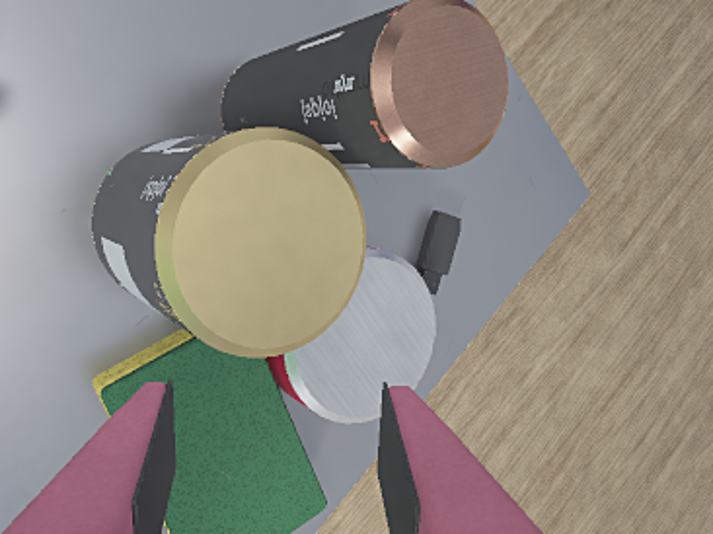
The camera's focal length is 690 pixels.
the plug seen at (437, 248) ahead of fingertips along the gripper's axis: 251mm
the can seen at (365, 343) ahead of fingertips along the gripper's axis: 192mm
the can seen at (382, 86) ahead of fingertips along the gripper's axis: 107mm
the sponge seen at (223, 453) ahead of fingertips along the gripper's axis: 163mm
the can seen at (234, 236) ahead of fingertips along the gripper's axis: 100mm
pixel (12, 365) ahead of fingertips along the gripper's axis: 158mm
